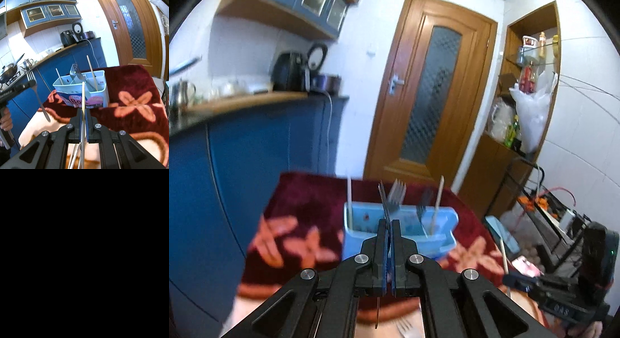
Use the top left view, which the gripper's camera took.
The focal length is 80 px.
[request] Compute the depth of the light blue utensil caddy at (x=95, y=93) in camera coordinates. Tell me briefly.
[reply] Around 23.5 cm.
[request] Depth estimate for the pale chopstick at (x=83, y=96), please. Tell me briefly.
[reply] Close to 14.3 cm.
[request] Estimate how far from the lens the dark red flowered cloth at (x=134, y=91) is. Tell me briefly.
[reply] Looks like 26.9 cm.
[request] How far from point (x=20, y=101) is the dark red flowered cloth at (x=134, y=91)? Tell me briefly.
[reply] Estimated: 86.9 cm.
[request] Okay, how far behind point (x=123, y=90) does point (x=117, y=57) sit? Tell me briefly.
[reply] Looks like 105.8 cm.
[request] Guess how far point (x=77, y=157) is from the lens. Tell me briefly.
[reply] Point (x=77, y=157) sits about 13.9 cm away.
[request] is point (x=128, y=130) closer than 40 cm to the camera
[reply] yes
